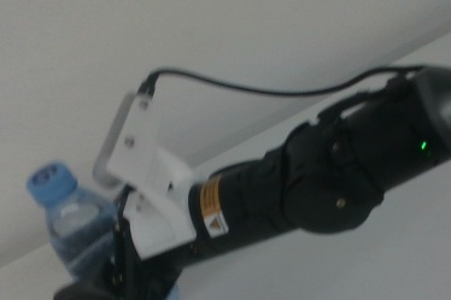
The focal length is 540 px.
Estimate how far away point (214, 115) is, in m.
0.736
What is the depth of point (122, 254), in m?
0.412
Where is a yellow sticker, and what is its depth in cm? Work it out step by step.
Pixel: (210, 206)
Opposite edges: (208, 180), (217, 237)
Size in pixels = √((217 − 208)² + (237 − 180)²) = 58 px
True size ≈ 4.1 cm
Distance = focal length × true size / size in pixels = 540 × 4.1 / 58 = 38.2 cm
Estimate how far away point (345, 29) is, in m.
0.812
